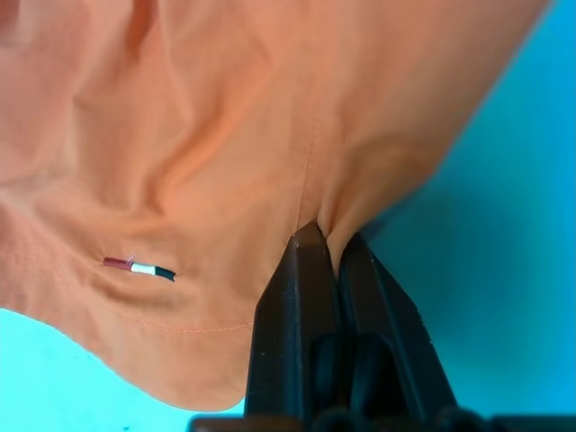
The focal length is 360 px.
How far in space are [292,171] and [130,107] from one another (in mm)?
64

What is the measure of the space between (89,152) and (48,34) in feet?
0.15

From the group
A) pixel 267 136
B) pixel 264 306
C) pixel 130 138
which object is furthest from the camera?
pixel 130 138

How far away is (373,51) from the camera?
0.256 feet

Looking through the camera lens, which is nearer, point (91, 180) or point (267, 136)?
point (267, 136)

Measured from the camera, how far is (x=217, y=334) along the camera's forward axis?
4.41 inches

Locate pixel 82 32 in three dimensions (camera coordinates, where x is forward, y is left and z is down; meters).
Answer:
(0.120, 0.069, -0.063)

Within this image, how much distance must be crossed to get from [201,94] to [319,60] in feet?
0.12

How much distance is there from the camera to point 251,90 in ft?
0.31

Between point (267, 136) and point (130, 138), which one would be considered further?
point (130, 138)

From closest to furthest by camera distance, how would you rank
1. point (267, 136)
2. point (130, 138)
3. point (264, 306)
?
point (264, 306)
point (267, 136)
point (130, 138)

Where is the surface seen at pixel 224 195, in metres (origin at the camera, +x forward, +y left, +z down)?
(0.104, 0.018, -0.006)

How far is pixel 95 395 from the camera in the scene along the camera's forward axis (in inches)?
5.84

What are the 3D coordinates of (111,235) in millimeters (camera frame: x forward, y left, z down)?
(125, 62, 7)

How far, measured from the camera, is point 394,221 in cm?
8.6

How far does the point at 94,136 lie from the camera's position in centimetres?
12.0

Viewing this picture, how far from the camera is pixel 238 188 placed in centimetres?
10.1

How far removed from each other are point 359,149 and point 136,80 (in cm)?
8.0

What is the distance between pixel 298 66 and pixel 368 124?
0.94 inches

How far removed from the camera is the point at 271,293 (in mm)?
71

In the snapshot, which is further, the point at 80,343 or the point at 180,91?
the point at 80,343

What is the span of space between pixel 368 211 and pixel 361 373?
3.5cm

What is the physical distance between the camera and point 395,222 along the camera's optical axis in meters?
0.09
